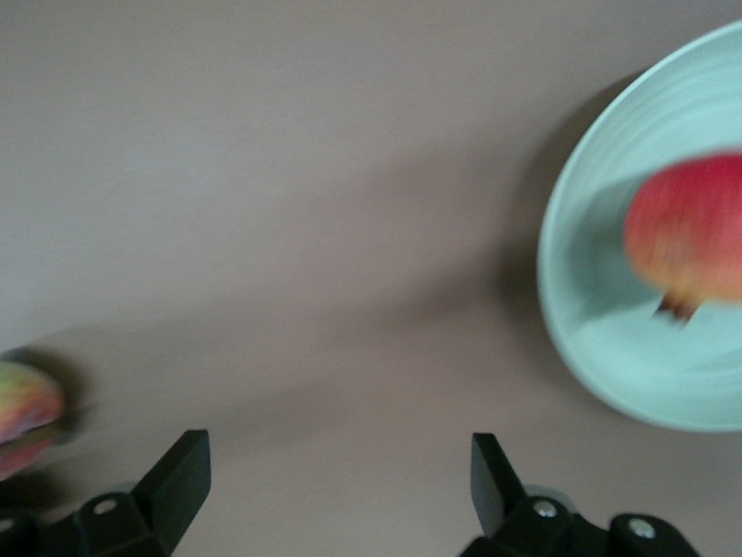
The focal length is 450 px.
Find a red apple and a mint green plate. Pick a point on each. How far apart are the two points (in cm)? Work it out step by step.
Red apple: at (690, 232), depth: about 18.6 cm
Mint green plate: at (603, 348), depth: about 27.2 cm
Difference in the image plane: about 6.2 cm
Depth difference = 27.2 - 18.6 = 8.6 cm
Distance = sqrt(difference in the image plane^2 + depth difference^2) = sqrt(6.2^2 + 8.6^2) = 10.6 cm
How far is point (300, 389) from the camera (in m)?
0.311
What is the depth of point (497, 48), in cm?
24.6
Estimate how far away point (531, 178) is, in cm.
26.3
